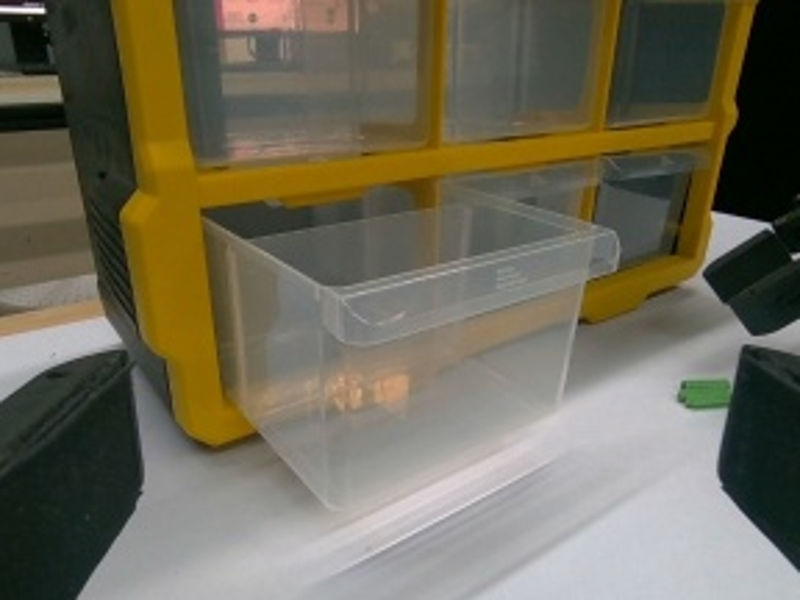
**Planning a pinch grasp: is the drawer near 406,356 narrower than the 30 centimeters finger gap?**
Yes.

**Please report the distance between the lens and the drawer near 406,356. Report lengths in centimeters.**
Around 19 centimeters.

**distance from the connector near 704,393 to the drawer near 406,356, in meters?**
Around 0.20 meters.

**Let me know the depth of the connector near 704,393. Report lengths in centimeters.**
Around 30 centimeters.

